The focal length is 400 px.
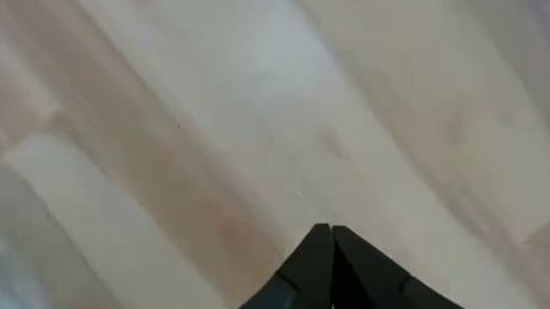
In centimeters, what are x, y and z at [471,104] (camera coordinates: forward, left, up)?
(18.6, -9.5, 2.4)

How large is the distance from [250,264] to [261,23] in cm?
11.1

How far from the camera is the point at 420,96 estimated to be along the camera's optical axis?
18.5 centimetres

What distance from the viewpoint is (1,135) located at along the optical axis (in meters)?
0.178

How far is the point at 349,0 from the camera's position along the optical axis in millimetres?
185

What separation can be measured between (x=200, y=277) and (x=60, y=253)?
0.063 metres

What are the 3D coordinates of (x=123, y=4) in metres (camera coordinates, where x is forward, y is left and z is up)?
(0.181, 0.067, 0.066)

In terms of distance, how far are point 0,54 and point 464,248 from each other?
0.230m

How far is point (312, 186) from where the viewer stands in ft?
0.600

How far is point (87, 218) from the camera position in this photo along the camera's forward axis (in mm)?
179

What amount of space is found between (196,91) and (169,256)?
0.248 feet

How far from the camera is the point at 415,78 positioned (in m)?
0.185

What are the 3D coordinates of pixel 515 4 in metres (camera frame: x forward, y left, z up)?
(0.188, -0.117, 0.073)

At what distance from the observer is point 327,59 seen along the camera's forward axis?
0.184 meters

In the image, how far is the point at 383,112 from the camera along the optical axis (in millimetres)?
185

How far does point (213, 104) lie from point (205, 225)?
0.182ft

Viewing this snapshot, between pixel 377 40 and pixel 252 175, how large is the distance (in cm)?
8.6

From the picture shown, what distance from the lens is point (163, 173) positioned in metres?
0.180
